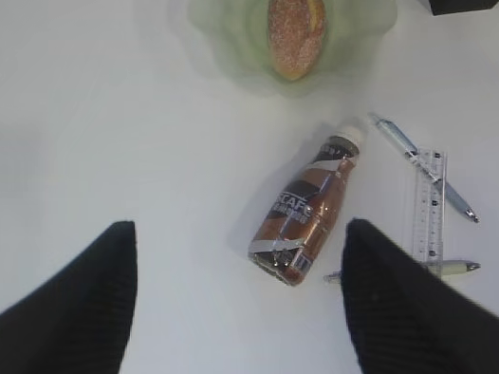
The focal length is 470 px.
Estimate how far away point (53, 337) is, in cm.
7.1
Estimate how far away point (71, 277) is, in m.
0.090
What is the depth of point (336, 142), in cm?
46.6
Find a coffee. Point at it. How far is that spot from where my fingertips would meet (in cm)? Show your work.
Where the fingertips would meet: at (240, 253), depth ≈ 12.0 cm
Coffee: at (306, 208), depth ≈ 42.8 cm
Forward = object depth − fingertip depth = 42.8 − 12.0 = 30.8 cm
Right of the fingertips ≈ 6.7 cm
Down from the fingertips ≈ 3.9 cm
Distance = √(forward² + right² + down²) = √(30.8² + 6.7² + 3.9²) = 31.8 cm
